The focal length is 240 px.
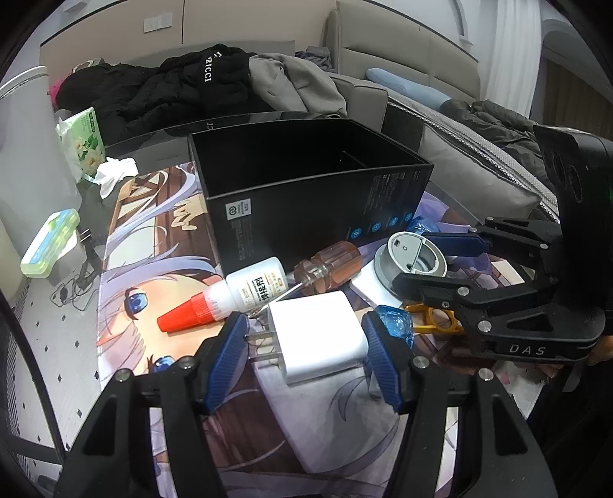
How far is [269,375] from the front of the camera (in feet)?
0.387

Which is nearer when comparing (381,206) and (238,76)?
(381,206)

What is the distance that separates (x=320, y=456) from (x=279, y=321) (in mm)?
77

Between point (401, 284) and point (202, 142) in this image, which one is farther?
point (202, 142)

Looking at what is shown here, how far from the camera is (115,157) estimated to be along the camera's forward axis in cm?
32.0

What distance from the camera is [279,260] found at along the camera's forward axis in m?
0.148

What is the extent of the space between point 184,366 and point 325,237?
115 millimetres

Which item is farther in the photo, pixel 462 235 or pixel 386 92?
pixel 386 92

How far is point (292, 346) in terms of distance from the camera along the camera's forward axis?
102mm

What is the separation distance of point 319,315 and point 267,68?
0.888m

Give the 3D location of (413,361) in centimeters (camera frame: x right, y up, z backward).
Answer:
(4.0, -3.9, -7.3)

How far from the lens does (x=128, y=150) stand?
33.6 centimetres

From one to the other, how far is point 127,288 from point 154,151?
0.304 meters

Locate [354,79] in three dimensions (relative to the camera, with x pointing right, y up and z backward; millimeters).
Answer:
(217, 777, -811)

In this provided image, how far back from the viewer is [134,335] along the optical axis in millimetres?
119

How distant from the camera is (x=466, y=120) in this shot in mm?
782

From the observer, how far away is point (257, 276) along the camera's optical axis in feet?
0.442

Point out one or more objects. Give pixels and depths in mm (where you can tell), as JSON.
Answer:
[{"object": "green case", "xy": [50, 241]}, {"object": "clear orange handle", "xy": [330, 264]}, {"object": "white wall charger", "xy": [318, 341], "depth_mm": 104}, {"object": "tissue pack", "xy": [82, 142]}, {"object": "open black box", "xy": [307, 184], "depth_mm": 117}]
